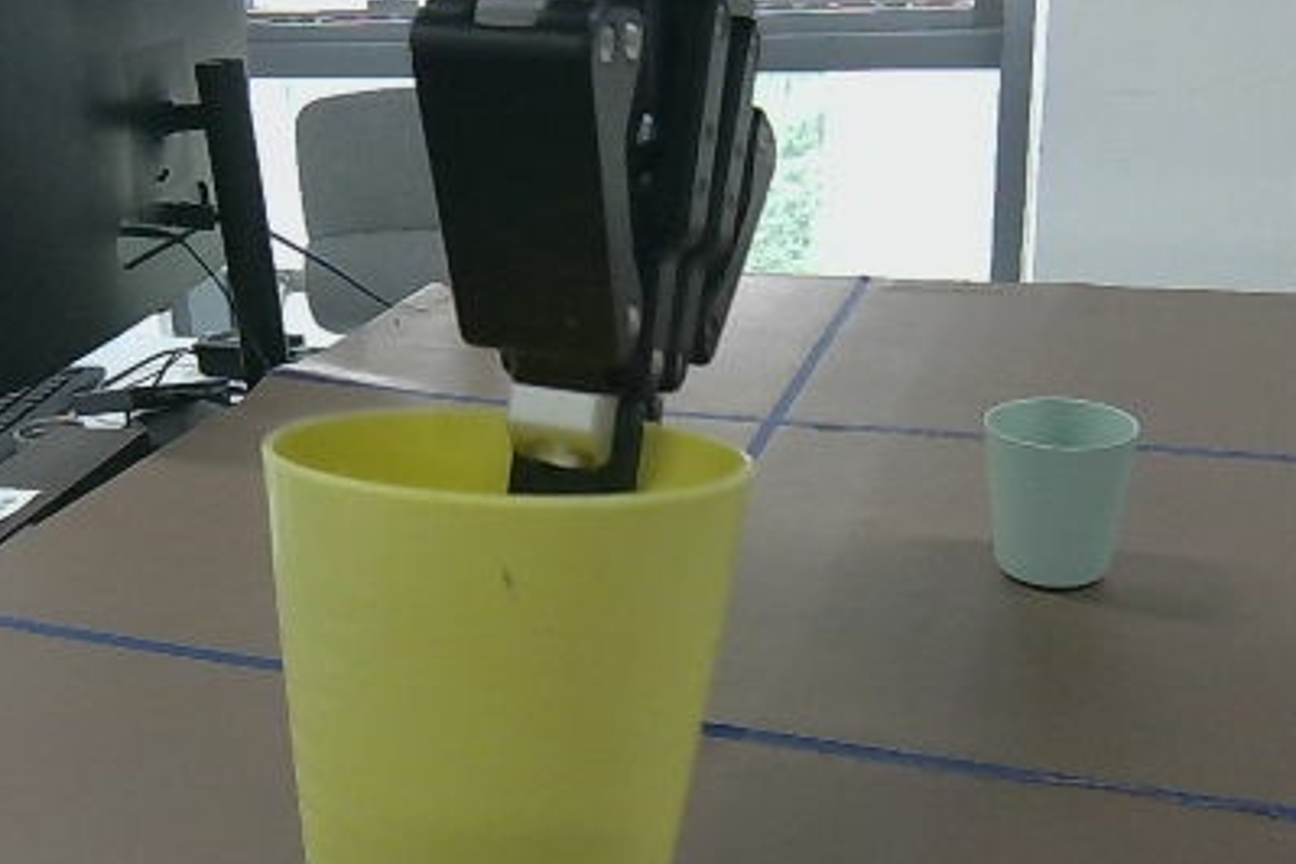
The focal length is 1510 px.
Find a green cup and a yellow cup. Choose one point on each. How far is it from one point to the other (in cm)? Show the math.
Green cup: at (1060, 453), depth ≈ 76.3 cm
Yellow cup: at (498, 654), depth ≈ 23.9 cm
Offset in the image plane ≈ 26.5 cm
Depth offset = 76.3 − 23.9 = 52.4 cm
Straight-line distance = √(offset in the image plane² + depth offset²) = √(26.5² + 52.4²) = 58.7 cm
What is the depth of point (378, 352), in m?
1.230
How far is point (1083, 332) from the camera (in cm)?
119.9
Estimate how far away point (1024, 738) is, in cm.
66.4
